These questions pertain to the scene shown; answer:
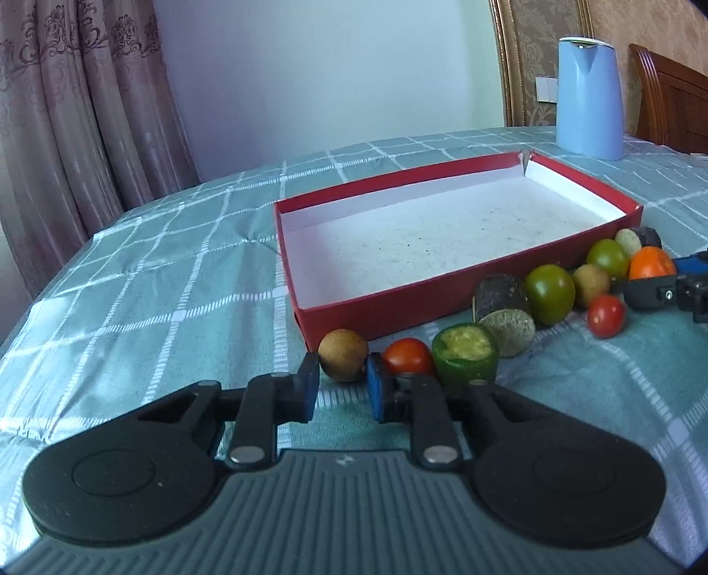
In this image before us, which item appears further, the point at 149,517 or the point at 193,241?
the point at 193,241

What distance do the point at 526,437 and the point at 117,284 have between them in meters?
0.393

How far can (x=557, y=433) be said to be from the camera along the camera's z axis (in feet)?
0.192

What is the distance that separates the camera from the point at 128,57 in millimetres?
784

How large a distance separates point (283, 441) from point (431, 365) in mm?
77

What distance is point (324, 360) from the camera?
0.481 feet

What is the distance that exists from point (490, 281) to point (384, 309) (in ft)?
0.197

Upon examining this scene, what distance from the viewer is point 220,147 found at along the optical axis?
118.2 centimetres

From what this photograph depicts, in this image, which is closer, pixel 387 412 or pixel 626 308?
pixel 387 412

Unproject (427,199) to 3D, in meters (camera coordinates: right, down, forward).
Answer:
(0.088, -0.088, 0.342)

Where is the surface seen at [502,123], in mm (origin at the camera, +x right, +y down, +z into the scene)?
(574, -579, 1013)

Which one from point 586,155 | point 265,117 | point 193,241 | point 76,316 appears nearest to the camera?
point 76,316

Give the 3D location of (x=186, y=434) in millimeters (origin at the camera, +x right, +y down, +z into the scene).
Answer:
(-38, 36, 65)

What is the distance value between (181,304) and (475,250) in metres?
0.247

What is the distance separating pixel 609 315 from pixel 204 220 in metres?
0.454

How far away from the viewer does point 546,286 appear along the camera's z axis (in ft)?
0.530

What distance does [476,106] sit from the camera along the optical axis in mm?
1001

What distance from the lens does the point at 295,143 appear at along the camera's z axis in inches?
45.63

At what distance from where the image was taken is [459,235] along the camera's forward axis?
0.271 meters

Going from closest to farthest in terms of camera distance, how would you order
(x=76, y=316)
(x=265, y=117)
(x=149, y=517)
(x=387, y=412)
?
(x=149, y=517) → (x=387, y=412) → (x=76, y=316) → (x=265, y=117)

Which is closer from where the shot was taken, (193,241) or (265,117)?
(193,241)

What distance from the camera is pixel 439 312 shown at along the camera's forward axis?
7.31 inches

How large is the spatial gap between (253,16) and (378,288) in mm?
1215
